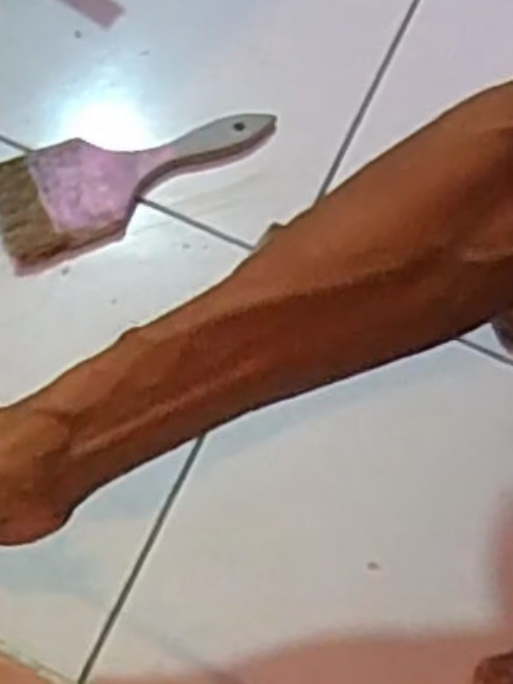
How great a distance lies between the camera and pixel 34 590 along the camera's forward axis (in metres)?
0.561

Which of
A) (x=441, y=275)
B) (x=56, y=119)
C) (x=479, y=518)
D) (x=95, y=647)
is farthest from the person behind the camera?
(x=56, y=119)

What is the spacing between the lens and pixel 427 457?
24.74 inches

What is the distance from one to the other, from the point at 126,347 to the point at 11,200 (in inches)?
9.74

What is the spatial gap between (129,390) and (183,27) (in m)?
0.390

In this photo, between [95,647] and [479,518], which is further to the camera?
[479,518]

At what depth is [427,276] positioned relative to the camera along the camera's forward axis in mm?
411

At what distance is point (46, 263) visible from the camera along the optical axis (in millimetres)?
633

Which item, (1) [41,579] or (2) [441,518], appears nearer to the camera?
(1) [41,579]

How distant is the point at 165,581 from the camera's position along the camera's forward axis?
0.582m

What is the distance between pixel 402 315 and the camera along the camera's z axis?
424 mm

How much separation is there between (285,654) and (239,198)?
0.270 meters

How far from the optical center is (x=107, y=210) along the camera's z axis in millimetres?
645

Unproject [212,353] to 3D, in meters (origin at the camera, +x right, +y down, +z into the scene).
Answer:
(-0.018, 0.004, 0.424)

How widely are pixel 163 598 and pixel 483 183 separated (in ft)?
0.977

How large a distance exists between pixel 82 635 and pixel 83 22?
41.2cm

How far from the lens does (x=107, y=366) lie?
1.406 ft

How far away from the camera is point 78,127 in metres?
0.683

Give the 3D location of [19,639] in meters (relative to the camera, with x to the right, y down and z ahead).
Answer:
(-0.122, 0.149, 0.548)

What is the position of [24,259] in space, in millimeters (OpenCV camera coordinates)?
(-144, -51, 631)

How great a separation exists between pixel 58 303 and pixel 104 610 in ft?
0.587

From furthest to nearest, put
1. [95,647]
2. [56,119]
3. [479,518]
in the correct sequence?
[56,119] → [479,518] → [95,647]
